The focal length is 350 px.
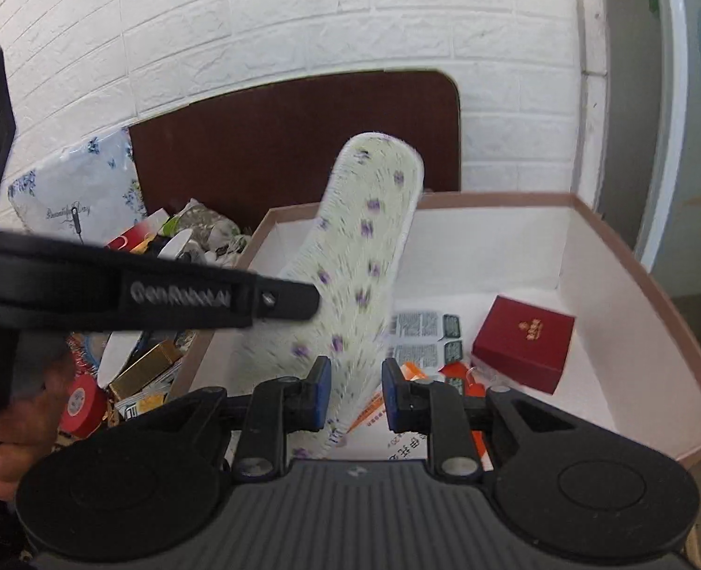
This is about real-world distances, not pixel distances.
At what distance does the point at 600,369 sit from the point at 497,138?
353mm

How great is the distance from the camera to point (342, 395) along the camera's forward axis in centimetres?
13.5

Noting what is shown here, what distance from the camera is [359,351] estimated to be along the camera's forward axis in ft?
0.459

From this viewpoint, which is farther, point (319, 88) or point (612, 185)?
point (612, 185)

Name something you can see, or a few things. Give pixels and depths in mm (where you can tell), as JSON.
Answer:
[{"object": "red tape roll", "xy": [81, 398], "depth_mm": 281}, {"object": "box", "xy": [638, 276], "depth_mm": 186}, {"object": "insole", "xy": [357, 276]}]

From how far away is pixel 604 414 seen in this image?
21.9 centimetres

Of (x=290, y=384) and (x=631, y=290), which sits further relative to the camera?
(x=631, y=290)

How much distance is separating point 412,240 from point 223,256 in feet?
0.836

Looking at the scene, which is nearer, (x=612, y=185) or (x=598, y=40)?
(x=598, y=40)

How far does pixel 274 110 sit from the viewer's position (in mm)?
413

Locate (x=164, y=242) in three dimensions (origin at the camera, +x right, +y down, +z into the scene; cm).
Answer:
(-27.2, -6.1, 45.5)

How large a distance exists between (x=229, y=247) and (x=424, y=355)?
29.9 centimetres

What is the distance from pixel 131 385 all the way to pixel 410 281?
12.30 inches

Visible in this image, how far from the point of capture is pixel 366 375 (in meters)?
0.138

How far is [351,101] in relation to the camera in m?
0.396

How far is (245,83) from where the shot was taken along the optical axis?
1.399ft

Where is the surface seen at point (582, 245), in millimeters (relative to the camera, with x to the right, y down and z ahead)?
(218, -37, 274)

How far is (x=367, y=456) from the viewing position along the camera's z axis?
21.2cm
